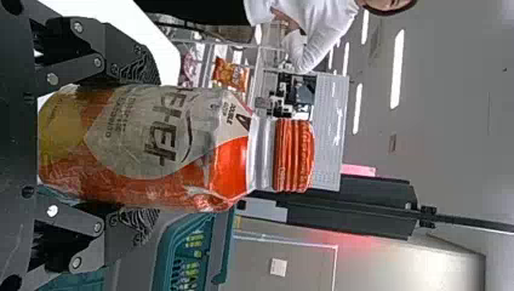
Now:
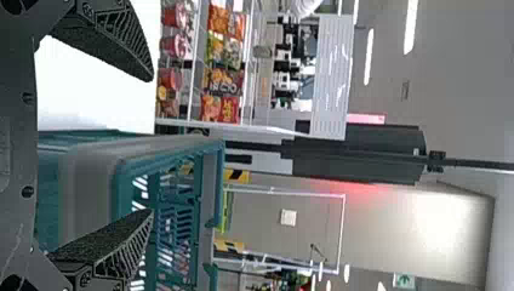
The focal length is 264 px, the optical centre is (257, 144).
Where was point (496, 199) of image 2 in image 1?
[486, 256]
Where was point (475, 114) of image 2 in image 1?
[460, 170]
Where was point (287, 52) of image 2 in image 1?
[280, 98]
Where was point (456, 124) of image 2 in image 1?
[442, 178]
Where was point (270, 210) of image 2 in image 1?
[260, 259]
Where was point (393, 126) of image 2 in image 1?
[385, 180]
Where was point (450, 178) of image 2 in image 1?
[441, 233]
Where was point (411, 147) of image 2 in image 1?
[403, 201]
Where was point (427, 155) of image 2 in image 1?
[419, 210]
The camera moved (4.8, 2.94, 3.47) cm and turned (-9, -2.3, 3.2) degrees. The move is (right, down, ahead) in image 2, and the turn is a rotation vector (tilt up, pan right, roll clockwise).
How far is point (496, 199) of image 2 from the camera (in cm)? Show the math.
In image 1: (486, 256)
Lens distortion: small
Corrected for the turn = (486, 256) rotated by (9, 2.3, -3.2) degrees = (498, 200)
Shift in x = 498 - 496 = 2 px, too small to triangulate
Estimated depth ≈ 197.2 cm
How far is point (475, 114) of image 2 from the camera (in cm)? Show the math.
In image 1: (460, 170)
Lens distortion: small
Corrected for the turn = (460, 170) rotated by (9, 2.3, -3.2) degrees = (477, 117)
Shift in y = 117 - 114 = 3 px, too small to triangulate
Estimated depth ≈ 231.3 cm
